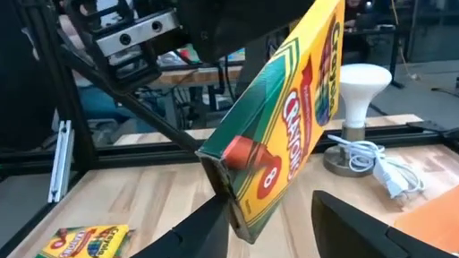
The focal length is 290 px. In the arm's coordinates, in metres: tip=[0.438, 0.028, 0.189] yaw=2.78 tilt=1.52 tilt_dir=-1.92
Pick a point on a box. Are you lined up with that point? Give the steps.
Box: pixel (255, 150)
Going straight down, the gripper lands at: (277, 205)
Gap right in the picture ≈ -0.007 m
Gap up in the picture ≈ -0.002 m
Picture right, in the arm's axes = (cos(yaw), sin(yaw)) = (cos(2.78), sin(2.78)) = (-0.935, 0.354)
Picture up, in the arm's axes = (-sin(yaw), cos(yaw)) = (-0.354, -0.935)
Move = gap right × picture right + gap up × picture up = -0.007 × (-0.935, 0.354) + (-0.002) × (-0.354, -0.935) = (0.007, -0.001) m
Goal = tip + move = (0.438, 0.028) + (0.007, -0.001) = (0.445, 0.027) m
Distance to move = √(0.007² + (-0.001)²) = 0.007 m
Lined up (within 0.02 m)? 0.007 < 0.02, so yes
